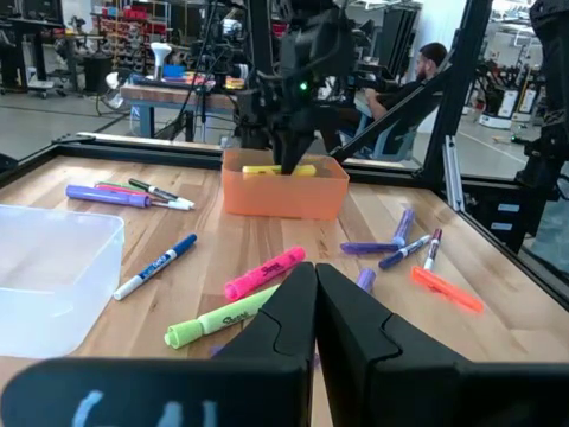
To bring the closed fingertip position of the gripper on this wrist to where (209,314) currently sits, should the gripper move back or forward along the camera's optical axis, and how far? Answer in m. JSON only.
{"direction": "forward", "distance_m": 0.222}

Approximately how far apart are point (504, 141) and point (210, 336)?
14.329ft

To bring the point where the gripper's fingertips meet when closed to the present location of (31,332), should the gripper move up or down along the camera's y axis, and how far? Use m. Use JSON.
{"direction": "down", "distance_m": 0.065}

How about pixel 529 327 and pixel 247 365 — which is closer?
pixel 247 365

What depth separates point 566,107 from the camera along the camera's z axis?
69.7 cm

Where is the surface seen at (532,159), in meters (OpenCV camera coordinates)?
(0.532, -0.115, 0.816)

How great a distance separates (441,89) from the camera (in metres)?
0.730

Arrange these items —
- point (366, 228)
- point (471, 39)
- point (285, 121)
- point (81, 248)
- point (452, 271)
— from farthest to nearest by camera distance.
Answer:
point (471, 39) > point (366, 228) > point (285, 121) > point (452, 271) > point (81, 248)

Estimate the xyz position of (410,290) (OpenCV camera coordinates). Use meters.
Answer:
(0.143, 0.087, 0.432)

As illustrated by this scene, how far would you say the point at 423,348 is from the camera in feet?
0.201

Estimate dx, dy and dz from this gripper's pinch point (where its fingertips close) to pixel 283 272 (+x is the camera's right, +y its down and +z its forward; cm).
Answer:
(-1.1, 4.6, 32.2)

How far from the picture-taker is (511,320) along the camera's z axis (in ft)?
1.308

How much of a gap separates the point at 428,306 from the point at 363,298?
1.187 ft

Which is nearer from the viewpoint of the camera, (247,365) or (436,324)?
(247,365)

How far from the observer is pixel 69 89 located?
4691mm

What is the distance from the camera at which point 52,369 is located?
3.4cm

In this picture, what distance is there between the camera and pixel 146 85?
1.623m

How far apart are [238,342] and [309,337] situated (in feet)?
0.039

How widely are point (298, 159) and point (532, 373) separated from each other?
0.551 meters

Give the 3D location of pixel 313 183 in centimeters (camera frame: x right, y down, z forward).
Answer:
(4.2, -4.3, 55.2)

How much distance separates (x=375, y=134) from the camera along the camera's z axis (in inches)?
29.23

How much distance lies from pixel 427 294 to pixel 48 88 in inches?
211.57

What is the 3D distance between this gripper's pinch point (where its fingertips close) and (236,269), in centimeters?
32.9

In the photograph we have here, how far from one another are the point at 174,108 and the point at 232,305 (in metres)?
1.488

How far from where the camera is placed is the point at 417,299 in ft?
1.366

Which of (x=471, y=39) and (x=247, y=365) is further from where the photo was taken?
(x=471, y=39)

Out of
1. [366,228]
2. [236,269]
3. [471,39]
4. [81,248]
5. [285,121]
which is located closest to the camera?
[81,248]
